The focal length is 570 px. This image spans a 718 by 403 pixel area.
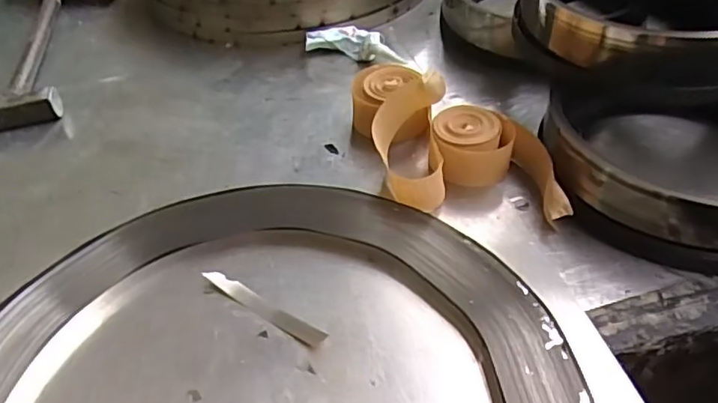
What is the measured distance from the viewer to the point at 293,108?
457mm

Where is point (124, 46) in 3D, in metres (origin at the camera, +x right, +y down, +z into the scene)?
(-0.224, -0.148, 0.547)

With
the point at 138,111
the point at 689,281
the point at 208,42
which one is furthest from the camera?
the point at 208,42

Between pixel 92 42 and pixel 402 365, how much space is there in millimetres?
457

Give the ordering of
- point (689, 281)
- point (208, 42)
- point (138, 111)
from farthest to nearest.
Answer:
point (208, 42) → point (138, 111) → point (689, 281)

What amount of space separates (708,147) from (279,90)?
1.072 feet

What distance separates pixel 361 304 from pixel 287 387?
6.0 centimetres

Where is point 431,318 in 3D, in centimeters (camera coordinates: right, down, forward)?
(3.9, 6.3, 30.8)

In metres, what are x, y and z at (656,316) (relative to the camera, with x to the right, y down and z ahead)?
(0.162, 0.063, 0.311)

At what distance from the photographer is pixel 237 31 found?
0.527m

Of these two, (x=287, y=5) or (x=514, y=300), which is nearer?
(x=514, y=300)

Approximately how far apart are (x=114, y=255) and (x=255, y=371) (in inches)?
4.48

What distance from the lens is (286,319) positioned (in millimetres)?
314

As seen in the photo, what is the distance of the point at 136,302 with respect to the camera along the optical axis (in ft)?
1.058

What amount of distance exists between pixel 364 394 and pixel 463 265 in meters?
0.092

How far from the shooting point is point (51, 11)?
0.580m

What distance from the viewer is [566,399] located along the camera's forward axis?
26.7cm

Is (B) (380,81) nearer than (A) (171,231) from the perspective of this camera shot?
No

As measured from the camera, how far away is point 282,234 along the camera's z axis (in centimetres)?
35.5

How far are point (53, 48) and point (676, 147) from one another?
0.557m

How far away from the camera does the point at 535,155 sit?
0.368m

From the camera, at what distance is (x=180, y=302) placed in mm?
322

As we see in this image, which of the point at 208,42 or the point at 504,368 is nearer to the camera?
the point at 504,368
